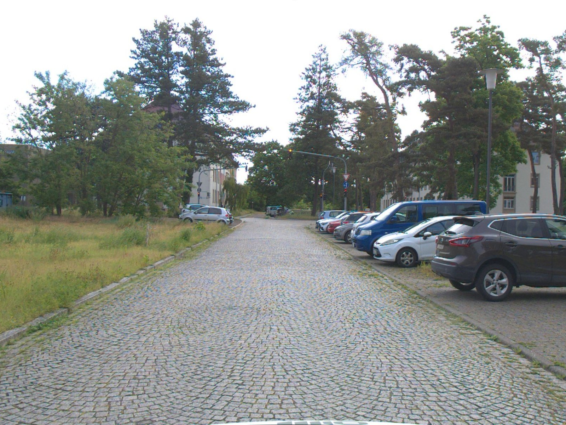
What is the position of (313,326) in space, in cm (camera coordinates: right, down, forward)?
(41, 144, 763)

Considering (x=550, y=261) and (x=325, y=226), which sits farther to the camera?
(x=325, y=226)

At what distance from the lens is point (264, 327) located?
24.8 feet

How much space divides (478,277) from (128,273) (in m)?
7.37

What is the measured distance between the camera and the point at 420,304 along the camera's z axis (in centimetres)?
1029

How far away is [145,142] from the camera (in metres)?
41.5

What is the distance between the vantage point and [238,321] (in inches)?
313

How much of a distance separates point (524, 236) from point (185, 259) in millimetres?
10696

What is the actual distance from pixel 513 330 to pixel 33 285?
723cm

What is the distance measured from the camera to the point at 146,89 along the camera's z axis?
6231cm

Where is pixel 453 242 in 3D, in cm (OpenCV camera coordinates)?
(328, 56, 1095)

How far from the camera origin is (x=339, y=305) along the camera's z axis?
9.29m

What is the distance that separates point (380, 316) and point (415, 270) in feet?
24.4

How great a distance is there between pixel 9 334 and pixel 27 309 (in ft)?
3.58

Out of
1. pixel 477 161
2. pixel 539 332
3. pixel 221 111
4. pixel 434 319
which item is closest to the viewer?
pixel 539 332

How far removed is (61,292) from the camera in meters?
9.06

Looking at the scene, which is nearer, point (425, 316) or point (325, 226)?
point (425, 316)

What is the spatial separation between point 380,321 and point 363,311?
2.00 ft

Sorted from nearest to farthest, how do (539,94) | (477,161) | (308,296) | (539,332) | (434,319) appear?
(539,332) → (434,319) → (308,296) → (477,161) → (539,94)

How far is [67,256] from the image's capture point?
15360 mm

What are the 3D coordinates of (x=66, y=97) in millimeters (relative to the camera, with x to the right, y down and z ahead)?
(-15901, -8053, 42233)

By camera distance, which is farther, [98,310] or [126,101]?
[126,101]

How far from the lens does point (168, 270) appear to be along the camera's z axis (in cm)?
1504
